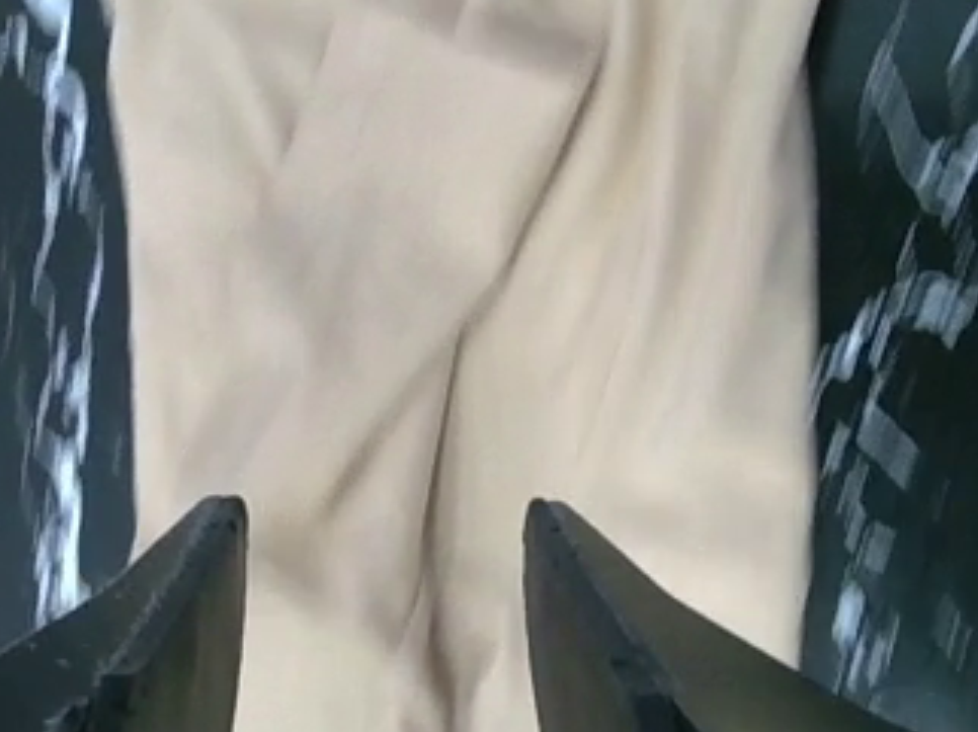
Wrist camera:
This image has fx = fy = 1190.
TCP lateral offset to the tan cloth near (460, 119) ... right 0.02 m
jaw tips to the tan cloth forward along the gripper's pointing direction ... 0.18 m
